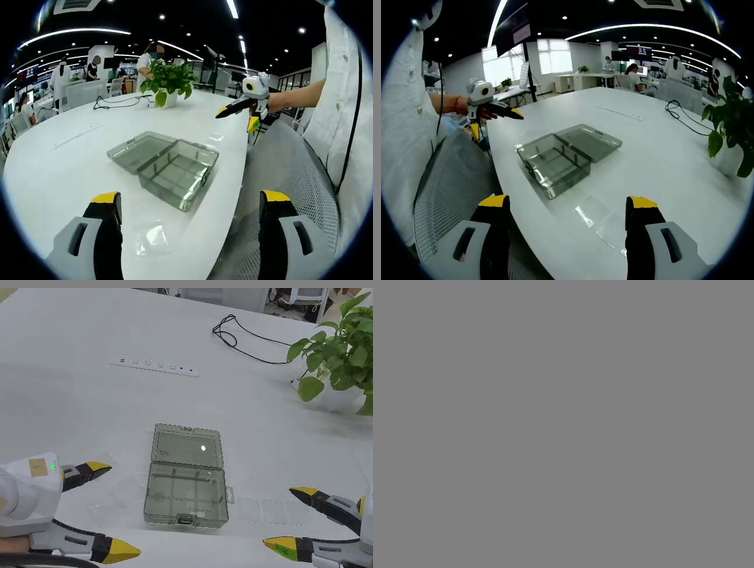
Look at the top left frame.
farther from viewpoint the surface at [248, 112] vs the surface at [192, 163]: the surface at [248, 112]
farther from viewpoint the surface at [239, 126] vs the box at [170, 166]: the surface at [239, 126]
farther from viewpoint the surface at [127, 43] vs the surface at [115, 69]: the surface at [127, 43]
farther from viewpoint the surface at [251, 129] vs the surface at [268, 67]: the surface at [268, 67]
Distance (the surface at [127, 43], the box at [170, 166]): 577.1 cm
range the surface at [115, 69] to the surface at [251, 129]: 400.5 cm
the surface at [268, 67] / the surface at [239, 126] distance: 586.2 cm
